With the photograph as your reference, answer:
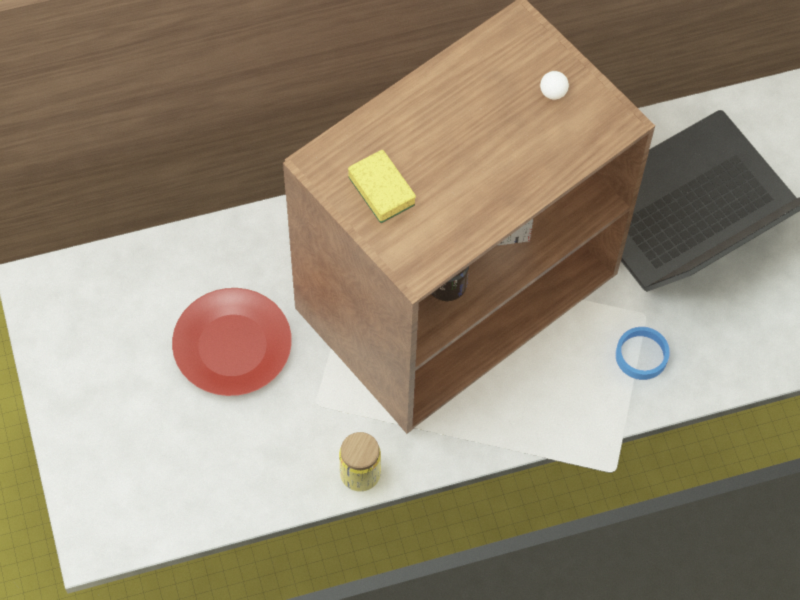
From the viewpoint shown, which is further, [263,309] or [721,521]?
[263,309]

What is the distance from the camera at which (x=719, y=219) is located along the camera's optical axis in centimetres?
337.6

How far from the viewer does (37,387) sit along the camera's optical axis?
3.224 meters

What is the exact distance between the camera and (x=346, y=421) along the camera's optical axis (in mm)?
3204

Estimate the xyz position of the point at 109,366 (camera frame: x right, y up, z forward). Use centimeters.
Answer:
(-50.1, -11.5, 324.4)

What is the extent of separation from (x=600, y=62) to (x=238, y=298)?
861mm

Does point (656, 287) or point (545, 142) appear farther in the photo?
point (656, 287)

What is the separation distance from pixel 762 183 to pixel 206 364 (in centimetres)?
105.6

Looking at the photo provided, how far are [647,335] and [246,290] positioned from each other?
0.704 meters

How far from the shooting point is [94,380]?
10.602ft

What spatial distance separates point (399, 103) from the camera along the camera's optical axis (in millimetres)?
2904

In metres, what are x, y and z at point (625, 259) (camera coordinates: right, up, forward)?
(0.400, 0.072, 3.338)

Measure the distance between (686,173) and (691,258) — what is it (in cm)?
17.5

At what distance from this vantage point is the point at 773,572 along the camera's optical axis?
3.157m

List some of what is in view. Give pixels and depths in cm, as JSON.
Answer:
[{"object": "laptop", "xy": [701, 202], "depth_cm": 339.1}, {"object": "sponge", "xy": [381, 186], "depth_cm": 280.3}]

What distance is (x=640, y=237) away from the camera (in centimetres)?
335.7

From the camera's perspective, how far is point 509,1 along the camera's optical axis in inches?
130.85

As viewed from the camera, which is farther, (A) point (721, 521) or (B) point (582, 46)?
(B) point (582, 46)
